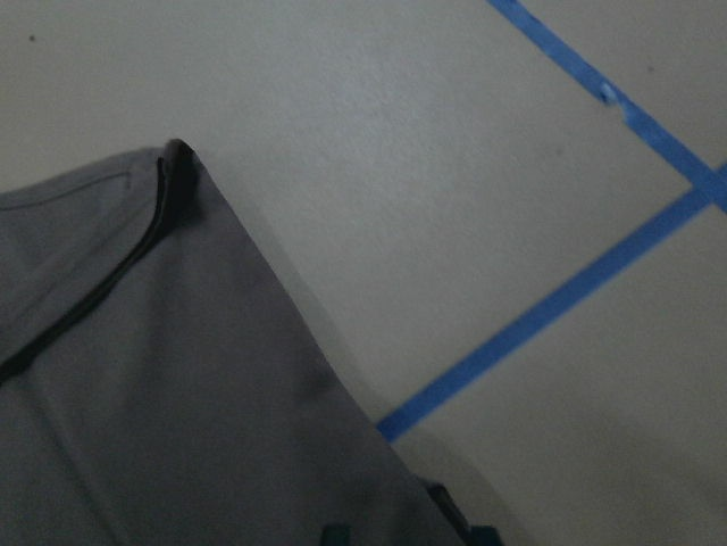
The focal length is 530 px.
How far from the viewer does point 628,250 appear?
21.5cm

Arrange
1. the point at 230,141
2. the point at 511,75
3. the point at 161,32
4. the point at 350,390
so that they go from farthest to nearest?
the point at 161,32 > the point at 230,141 > the point at 511,75 > the point at 350,390

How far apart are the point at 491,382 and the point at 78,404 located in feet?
0.632

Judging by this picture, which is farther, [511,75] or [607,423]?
[511,75]

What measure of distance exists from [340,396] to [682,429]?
0.132 meters

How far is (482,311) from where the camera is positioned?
22.2 centimetres

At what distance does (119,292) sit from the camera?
0.263 m

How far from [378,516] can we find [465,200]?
5.41 inches

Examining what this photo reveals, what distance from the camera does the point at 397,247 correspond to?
9.38 inches

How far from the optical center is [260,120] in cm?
27.3

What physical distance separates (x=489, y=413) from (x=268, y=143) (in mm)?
167

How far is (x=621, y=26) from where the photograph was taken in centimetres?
24.3

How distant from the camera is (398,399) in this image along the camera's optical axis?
220 mm

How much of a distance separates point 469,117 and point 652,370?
0.134m

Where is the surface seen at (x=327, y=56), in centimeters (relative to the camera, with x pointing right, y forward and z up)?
(-2.0, 27.5, 11.3)

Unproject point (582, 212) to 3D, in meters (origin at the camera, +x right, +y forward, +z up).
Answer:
(0.093, 0.224, 0.025)

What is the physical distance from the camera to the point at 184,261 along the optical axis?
259mm

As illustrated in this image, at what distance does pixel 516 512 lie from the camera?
199mm

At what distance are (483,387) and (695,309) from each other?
87 millimetres

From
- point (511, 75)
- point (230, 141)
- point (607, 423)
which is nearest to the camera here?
point (607, 423)

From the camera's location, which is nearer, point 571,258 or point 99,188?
point 571,258

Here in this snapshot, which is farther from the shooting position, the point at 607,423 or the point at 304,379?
the point at 304,379

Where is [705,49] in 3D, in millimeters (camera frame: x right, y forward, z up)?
(151, 231, 98)
